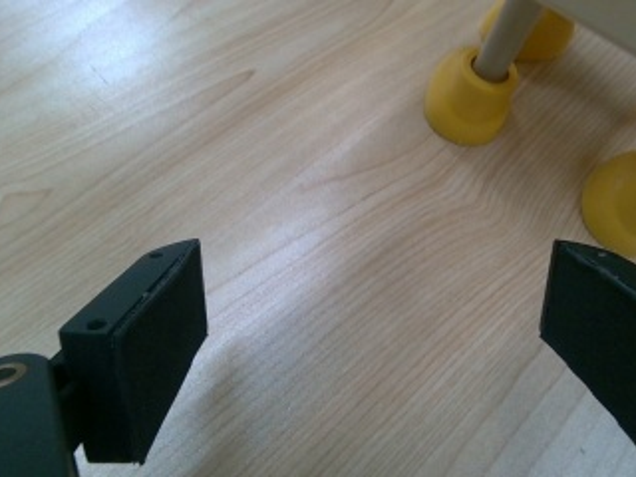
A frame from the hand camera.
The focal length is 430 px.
Between the spot at [362, 144] and the spot at [344, 410], which is at greater depth?
The spot at [362, 144].

Depth of the spot at [491, 416] from the viewer?
133 mm.

Is the spot at [358, 161] out past 200 mm from the camera? True or false?
False.

farther from camera: the spot at [400, 82] or the spot at [124, 376]?
The spot at [400, 82].

